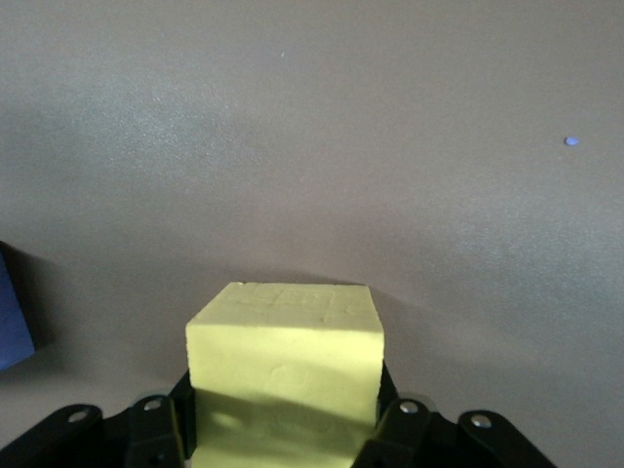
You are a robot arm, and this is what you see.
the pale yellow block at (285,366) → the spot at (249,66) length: 0.127 m
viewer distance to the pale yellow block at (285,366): 0.122 m
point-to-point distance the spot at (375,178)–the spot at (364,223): 0.021 m
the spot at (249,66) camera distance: 0.167 m
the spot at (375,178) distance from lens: 0.169 m
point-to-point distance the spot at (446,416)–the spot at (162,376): 0.139 m
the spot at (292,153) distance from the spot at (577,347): 0.158 m
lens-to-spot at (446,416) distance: 0.179 m
